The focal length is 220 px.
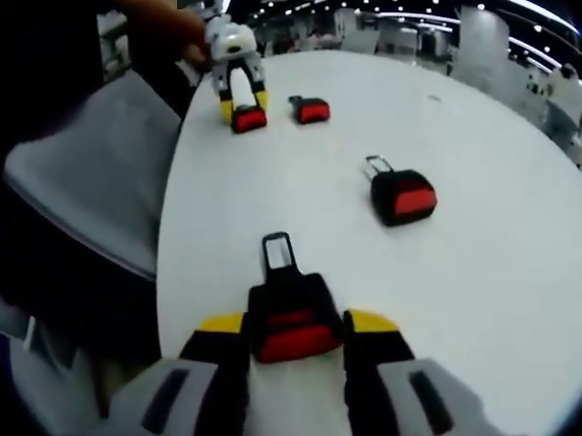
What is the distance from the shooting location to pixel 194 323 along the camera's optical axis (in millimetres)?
129

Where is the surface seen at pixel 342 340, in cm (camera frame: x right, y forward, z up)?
(2.8, 10.0, -6.6)

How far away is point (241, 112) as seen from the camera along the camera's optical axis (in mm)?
306

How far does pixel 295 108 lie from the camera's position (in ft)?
1.033

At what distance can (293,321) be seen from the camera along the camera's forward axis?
0.102 metres

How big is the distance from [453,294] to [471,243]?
0.058m

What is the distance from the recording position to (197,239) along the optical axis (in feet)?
0.594

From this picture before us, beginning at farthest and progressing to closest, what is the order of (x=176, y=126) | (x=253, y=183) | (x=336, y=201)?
(x=176, y=126) > (x=253, y=183) > (x=336, y=201)

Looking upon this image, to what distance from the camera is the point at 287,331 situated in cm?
9.8

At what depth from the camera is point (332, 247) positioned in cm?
16.1

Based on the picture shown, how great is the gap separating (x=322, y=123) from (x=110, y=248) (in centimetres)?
31.6

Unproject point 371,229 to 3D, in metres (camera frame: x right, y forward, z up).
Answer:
(0.066, 0.168, -0.009)

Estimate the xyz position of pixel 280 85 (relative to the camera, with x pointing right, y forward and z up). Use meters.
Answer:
(-0.029, 0.511, 0.364)

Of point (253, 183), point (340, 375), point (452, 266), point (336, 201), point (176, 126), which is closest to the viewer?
point (340, 375)

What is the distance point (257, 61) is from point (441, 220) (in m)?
0.378

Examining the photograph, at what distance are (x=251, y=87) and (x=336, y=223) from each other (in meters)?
0.302

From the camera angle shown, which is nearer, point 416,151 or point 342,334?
point 342,334

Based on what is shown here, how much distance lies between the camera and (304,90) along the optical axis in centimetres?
44.9

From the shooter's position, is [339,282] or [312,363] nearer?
[312,363]

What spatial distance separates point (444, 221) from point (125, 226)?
1.002ft

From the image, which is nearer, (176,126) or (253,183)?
(253,183)

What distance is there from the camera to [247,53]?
0.945ft

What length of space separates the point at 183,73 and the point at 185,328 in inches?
51.80
